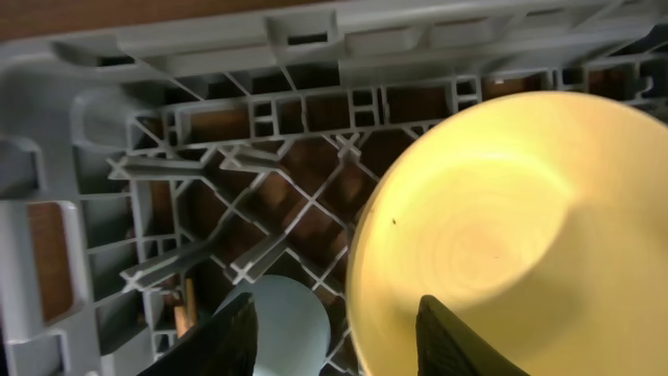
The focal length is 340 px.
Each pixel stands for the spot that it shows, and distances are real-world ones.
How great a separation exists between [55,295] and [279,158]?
0.143 metres

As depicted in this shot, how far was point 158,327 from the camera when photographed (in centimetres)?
23.8

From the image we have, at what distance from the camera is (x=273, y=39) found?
15.2 centimetres

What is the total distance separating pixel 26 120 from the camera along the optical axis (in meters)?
0.165

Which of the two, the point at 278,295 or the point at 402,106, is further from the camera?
the point at 402,106

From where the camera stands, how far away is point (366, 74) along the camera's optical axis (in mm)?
201

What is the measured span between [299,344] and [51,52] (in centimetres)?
17.6

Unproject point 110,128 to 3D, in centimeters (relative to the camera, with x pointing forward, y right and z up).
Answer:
(21.7, -14.3, 3.8)

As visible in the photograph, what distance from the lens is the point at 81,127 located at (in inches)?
7.70

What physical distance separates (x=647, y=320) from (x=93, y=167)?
29.2 centimetres

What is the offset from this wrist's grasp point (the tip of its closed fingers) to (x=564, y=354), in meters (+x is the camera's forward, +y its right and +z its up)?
(0.044, 0.097, -0.034)

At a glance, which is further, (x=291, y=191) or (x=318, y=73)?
(x=291, y=191)

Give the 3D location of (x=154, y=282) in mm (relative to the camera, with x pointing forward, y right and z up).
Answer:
(166, -87, -47)

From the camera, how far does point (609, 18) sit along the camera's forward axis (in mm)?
154

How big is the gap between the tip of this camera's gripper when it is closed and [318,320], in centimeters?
10.6

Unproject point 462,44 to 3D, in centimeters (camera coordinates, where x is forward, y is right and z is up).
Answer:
(16.3, 6.4, 6.9)

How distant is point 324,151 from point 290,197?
0.040 metres

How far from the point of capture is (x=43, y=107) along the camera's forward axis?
172 mm

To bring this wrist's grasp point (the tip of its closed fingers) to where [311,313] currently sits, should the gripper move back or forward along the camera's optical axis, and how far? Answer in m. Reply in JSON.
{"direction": "forward", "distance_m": 0.096}

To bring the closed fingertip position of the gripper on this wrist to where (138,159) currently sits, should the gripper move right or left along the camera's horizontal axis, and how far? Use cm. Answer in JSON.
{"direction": "left", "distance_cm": 9.3}

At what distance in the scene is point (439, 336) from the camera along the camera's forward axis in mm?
73

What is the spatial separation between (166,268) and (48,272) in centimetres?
5.8

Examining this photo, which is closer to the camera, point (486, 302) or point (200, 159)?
point (486, 302)

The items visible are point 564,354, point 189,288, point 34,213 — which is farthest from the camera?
point 189,288

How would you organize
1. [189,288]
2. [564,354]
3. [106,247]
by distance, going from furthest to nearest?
[189,288] > [106,247] > [564,354]

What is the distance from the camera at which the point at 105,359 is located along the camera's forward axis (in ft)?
0.643

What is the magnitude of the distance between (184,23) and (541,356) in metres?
0.207
